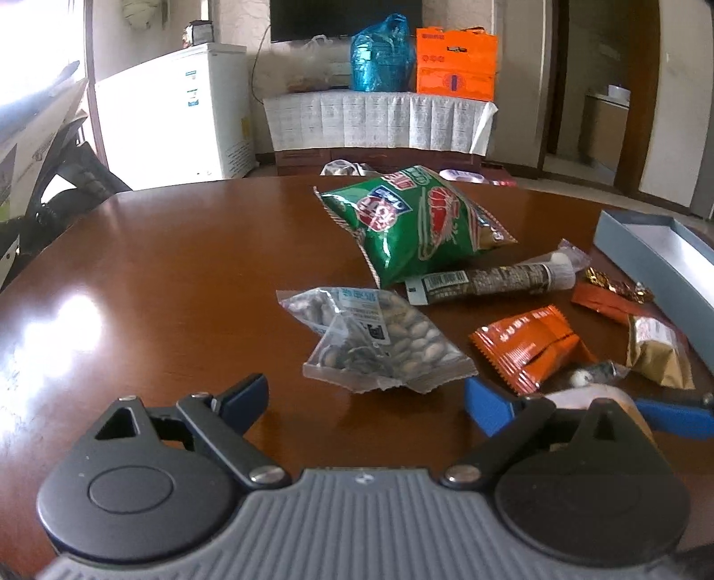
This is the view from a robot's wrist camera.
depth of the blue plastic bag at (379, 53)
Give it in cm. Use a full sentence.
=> The depth of the blue plastic bag at (379, 53) is 151.2 cm.
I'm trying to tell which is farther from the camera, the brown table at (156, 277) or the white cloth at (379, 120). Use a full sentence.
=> Given the brown table at (156, 277) and the white cloth at (379, 120), the farther one from the lens is the white cloth.
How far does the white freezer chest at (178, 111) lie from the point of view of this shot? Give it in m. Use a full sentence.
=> The range from the camera to the white freezer chest at (178, 111) is 1.451 m.
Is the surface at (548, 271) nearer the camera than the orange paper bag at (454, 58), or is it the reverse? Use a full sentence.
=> For the surface at (548, 271) versus the orange paper bag at (454, 58), closer to the camera is the surface at (548, 271).
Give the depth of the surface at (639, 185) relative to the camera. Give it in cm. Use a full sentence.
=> The surface at (639, 185) has a depth from the camera of 219.9 cm.
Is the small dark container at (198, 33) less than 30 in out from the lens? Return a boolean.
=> false
